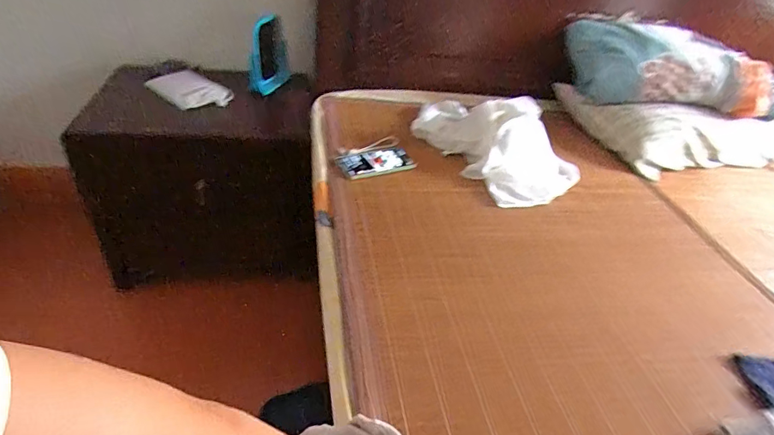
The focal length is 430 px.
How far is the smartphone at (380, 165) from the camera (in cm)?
94.3
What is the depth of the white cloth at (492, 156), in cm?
100.3
